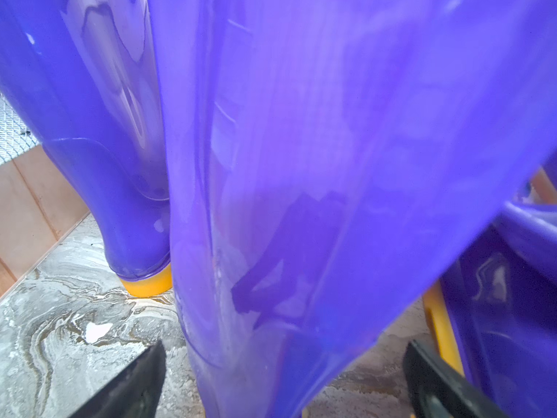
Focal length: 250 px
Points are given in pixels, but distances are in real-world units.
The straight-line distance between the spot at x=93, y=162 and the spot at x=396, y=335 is 27 cm.
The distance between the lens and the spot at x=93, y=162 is 16 cm.
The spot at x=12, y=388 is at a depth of 18 cm.
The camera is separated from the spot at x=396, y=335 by 21 cm.
